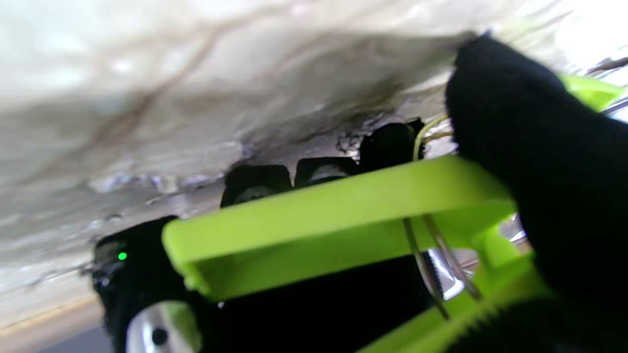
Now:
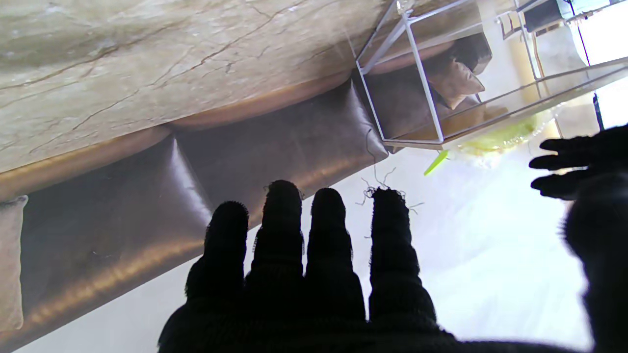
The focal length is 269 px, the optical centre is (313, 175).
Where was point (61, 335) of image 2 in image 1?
out of view
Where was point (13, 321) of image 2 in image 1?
out of view
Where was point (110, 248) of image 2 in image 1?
out of view
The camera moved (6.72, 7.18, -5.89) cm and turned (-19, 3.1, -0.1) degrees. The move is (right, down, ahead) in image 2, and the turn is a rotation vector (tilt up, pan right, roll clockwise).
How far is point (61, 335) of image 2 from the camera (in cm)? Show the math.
Same point in image 1: out of view, so can't triangulate
Estimated depth ≈ 37.1 cm
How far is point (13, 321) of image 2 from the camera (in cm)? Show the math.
Same point in image 1: out of view, so can't triangulate
Estimated depth ≈ 35.3 cm
